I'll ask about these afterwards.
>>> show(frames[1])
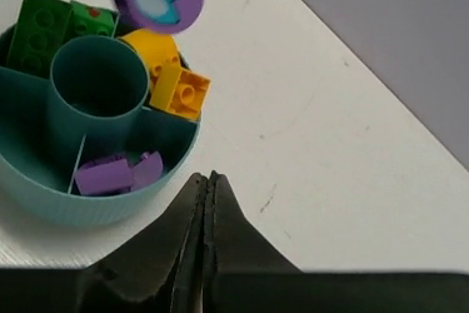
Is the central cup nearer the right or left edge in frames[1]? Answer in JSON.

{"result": "left"}

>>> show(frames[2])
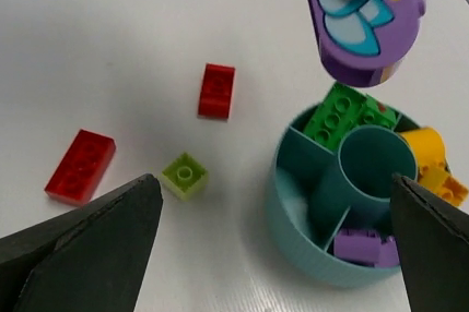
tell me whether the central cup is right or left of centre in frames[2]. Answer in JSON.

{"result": "right"}

